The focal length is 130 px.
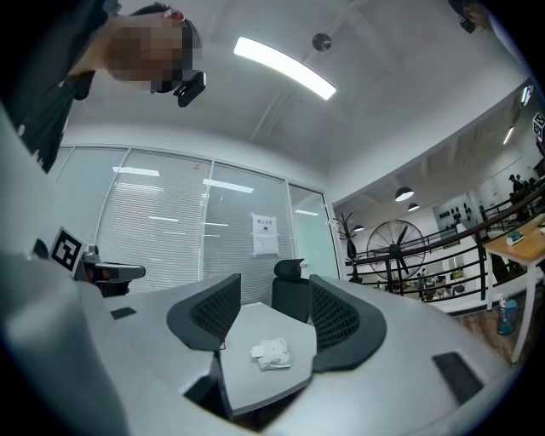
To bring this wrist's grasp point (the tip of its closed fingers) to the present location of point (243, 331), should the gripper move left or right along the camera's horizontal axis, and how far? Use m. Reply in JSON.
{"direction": "left", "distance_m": 0.166}

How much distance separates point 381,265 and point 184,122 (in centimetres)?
358.8

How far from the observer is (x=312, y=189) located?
2.231m

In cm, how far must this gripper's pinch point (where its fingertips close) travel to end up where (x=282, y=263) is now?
102.6

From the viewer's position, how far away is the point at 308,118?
2057mm

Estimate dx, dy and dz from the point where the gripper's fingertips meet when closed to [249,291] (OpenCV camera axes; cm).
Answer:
(-22.6, 71.9, 105.8)

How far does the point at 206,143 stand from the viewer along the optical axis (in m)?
1.495

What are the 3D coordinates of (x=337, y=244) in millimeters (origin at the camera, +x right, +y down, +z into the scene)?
(1115, 528, 2069)

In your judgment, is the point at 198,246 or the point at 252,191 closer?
the point at 198,246

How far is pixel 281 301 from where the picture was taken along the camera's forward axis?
93.0cm

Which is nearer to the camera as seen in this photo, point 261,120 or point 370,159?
point 261,120

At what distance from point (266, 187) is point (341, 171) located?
1570mm

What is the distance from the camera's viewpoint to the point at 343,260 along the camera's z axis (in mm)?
2004

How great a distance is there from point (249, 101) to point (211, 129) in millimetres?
802

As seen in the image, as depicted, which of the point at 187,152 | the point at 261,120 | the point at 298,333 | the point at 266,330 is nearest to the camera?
the point at 298,333

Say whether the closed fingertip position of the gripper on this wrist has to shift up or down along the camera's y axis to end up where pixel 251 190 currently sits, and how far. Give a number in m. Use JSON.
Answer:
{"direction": "up", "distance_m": 0.356}

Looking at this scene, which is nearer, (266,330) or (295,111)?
(266,330)

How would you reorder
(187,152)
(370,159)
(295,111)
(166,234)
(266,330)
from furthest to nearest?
(295,111) → (370,159) → (187,152) → (166,234) → (266,330)

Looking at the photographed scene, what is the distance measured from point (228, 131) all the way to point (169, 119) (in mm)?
936

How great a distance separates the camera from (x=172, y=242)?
38.47 inches

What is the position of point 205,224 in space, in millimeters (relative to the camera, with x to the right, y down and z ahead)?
(-668, 99, 1186)

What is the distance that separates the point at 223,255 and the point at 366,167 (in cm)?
245.1

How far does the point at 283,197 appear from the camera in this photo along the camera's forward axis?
1.817 meters

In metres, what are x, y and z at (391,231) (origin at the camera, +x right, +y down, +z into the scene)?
(1.499, 0.214, 1.294)

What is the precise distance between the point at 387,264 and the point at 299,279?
1.611m

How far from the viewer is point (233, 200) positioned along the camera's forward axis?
142.4 centimetres

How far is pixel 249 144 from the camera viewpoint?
6.079 feet
